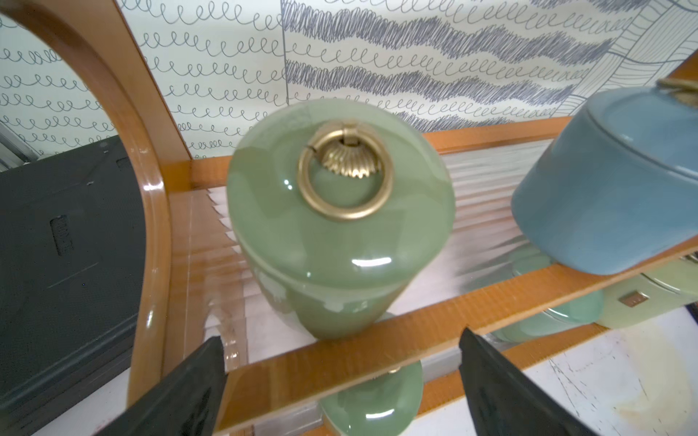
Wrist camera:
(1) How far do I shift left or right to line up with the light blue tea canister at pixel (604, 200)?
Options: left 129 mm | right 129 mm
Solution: right 129 mm
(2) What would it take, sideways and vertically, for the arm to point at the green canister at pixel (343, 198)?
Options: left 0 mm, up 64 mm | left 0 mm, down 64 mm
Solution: left 0 mm, up 64 mm
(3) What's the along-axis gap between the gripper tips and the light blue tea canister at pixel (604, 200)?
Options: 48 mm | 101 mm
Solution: 48 mm
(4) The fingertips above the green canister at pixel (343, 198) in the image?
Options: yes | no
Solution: no
